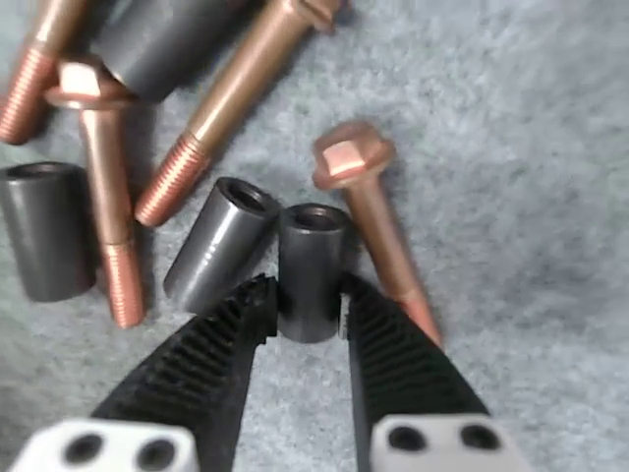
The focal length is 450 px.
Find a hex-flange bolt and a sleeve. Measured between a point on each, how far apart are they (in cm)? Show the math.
Hex-flange bolt: at (366, 211), depth ≈ 11.0 cm
Sleeve: at (312, 257), depth ≈ 11.1 cm
Gap in the image plane ≈ 1.7 cm
Depth gap = 11.1 - 11.0 = 0.1 cm
Distance = √(gap in the image plane² + depth gap²) = √(1.7² + 0.1²) = 1.7 cm
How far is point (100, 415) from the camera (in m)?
0.08
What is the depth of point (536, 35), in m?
0.10
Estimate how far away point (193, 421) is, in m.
0.08
